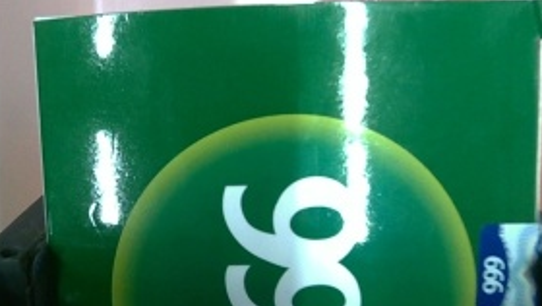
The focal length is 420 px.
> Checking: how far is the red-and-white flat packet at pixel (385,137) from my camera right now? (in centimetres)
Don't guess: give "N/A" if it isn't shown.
N/A
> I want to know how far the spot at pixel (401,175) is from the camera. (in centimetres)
approx. 6.7 centimetres
